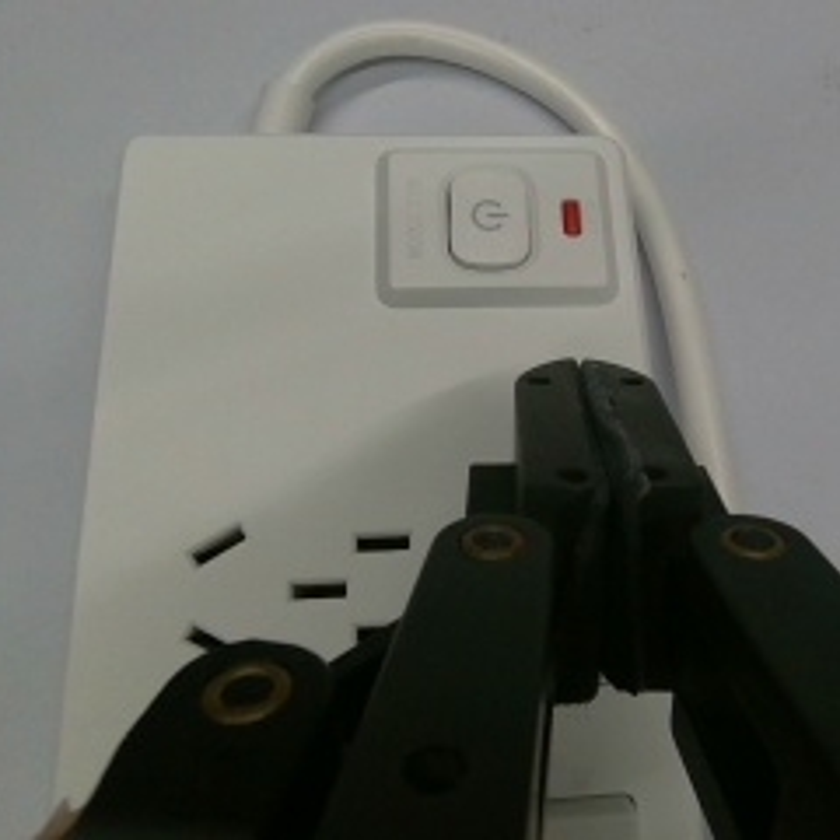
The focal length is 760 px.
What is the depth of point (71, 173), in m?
0.150
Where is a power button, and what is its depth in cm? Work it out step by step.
Location: (488, 222)
Endpoints: (449, 217), (530, 217)
Apparent span = 530 - 449 = 81 px
Actual span ≈ 1.3 cm
Depth = focal length · actual span / apparent span = 760 · 1.3 / 81 = 12.2 cm
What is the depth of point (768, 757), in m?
0.063
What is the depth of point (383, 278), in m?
0.121
